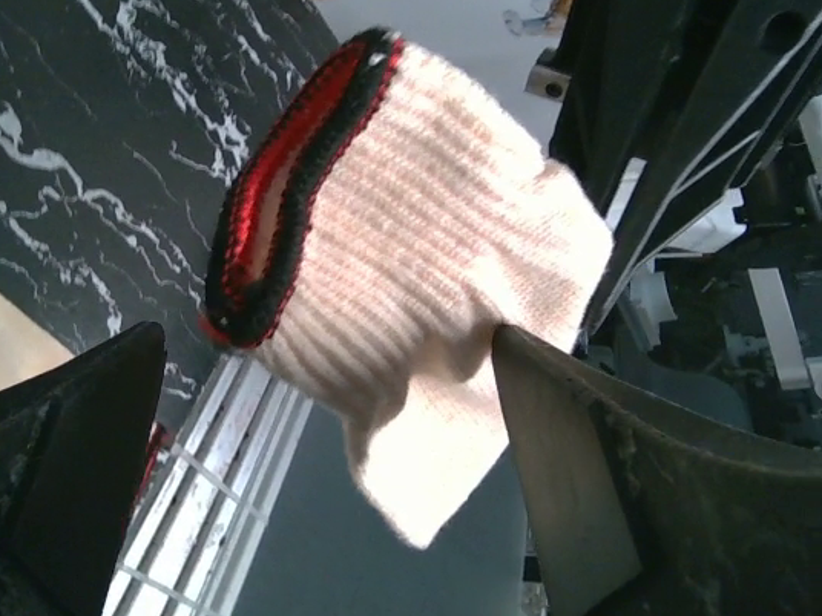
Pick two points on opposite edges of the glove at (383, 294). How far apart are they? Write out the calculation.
Actual size ≈ 7.6 cm
Opposite edges: (303, 392), (521, 128)
Size in the image = √((521 − 303)² + (392 − 128)²) = 342 px
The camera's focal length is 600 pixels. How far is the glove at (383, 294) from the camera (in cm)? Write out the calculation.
Distance from the camera = focal length × actual size ÷ size in the image = 600 × 7.6 ÷ 342 = 13.3 cm
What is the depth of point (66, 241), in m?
0.351
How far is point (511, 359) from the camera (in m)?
0.134
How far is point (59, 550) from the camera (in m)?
0.093
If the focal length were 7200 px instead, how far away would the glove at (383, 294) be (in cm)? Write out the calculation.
Distance from the camera = focal length × actual size ÷ size in the image = 7200 × 7.6 ÷ 342 = 160.0 cm
